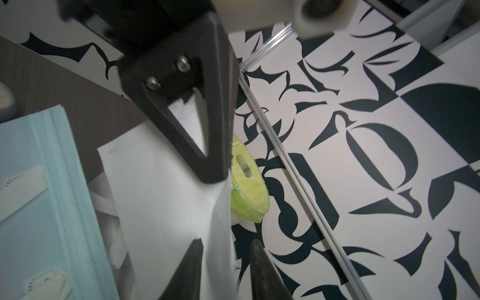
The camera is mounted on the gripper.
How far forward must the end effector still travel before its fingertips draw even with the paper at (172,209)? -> Still 1.4 cm.
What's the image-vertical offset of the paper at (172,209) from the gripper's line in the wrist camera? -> The paper at (172,209) is 1.3 cm up.
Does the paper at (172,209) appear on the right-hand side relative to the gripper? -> No.
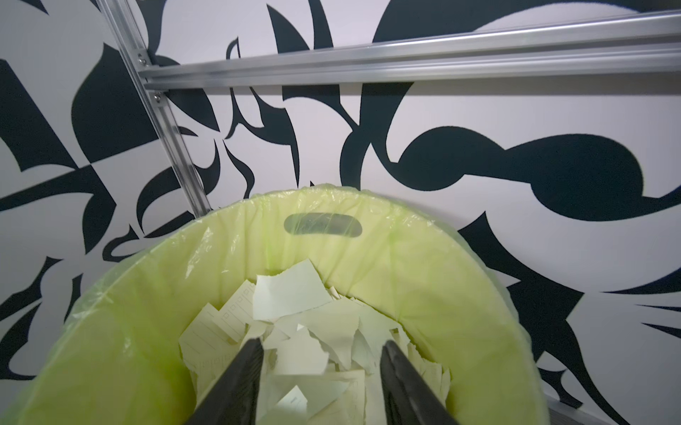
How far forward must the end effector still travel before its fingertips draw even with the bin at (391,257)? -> Still 13.5 cm.
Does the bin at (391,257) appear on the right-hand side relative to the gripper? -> Yes.
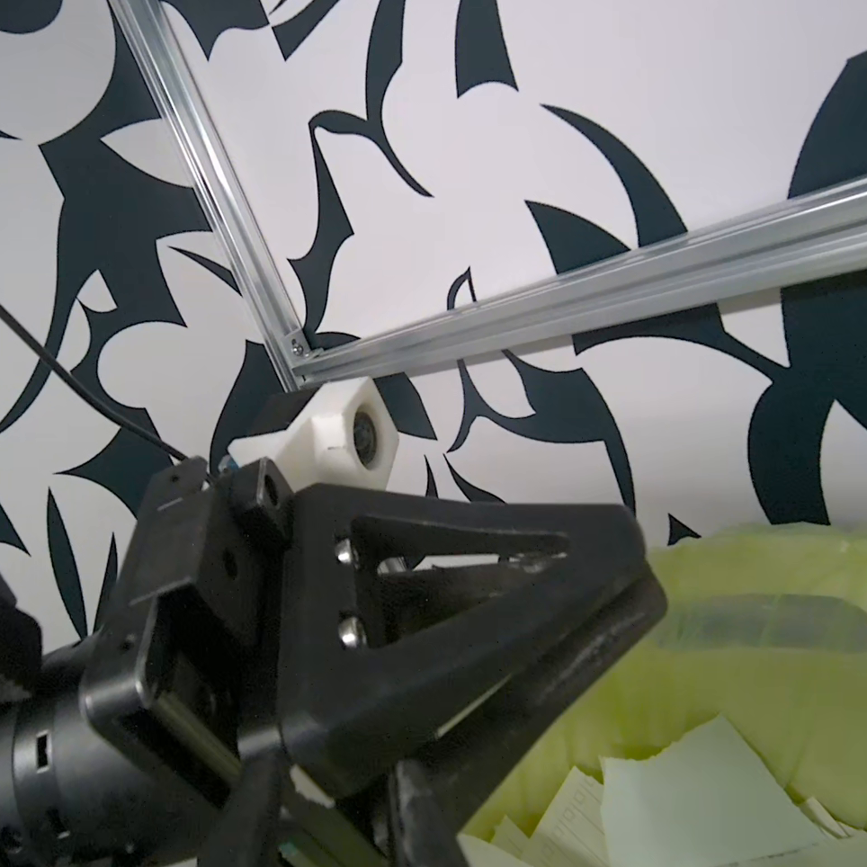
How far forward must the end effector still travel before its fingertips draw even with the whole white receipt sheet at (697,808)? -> Still 11.1 cm.
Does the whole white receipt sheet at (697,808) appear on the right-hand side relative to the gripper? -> Yes.
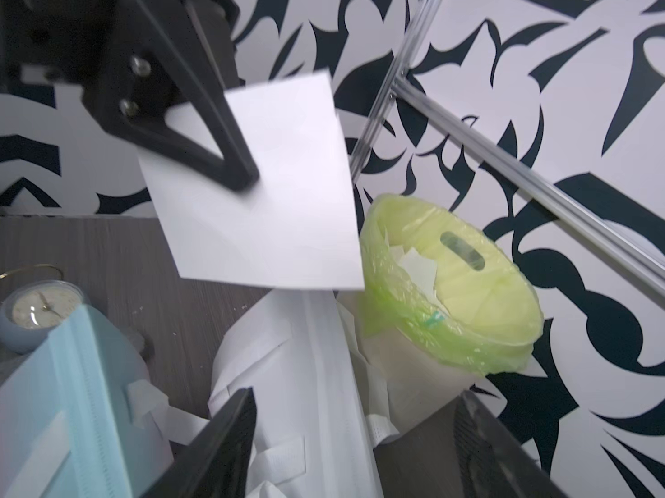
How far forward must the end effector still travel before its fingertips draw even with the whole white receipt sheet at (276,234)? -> Still 6.2 cm.
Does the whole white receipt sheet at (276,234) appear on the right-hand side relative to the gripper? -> No.
